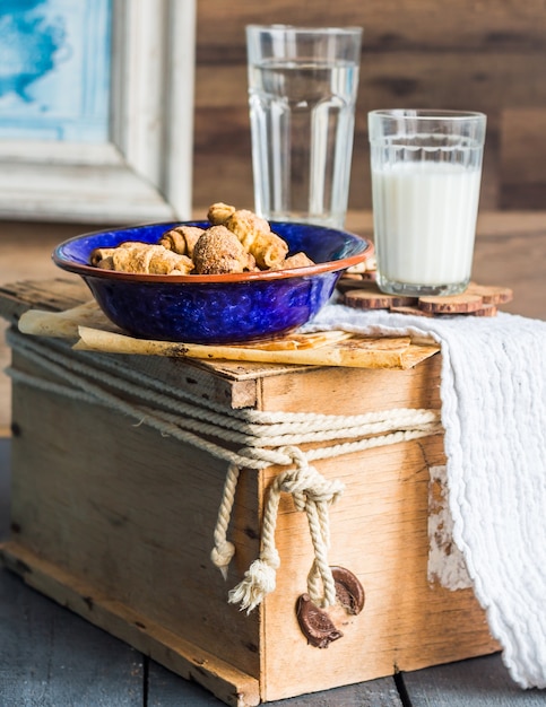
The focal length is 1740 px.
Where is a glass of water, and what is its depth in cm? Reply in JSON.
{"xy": [303, 120], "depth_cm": 119.1}
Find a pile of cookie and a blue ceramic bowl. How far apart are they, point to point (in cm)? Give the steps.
Pile of cookie: at (206, 247), depth ≈ 100.4 cm
Blue ceramic bowl: at (218, 291), depth ≈ 97.4 cm
Gap across the image ≈ 2.8 cm
Depth gap = 100.4 - 97.4 = 3.0 cm
Total distance = sqrt(gap across the image^2 + depth gap^2) = sqrt(2.8^2 + 3.0^2) = 4.1 cm
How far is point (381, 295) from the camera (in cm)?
110.4
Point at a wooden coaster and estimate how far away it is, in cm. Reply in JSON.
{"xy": [424, 306], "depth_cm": 108.1}
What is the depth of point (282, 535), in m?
0.989
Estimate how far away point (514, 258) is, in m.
1.484
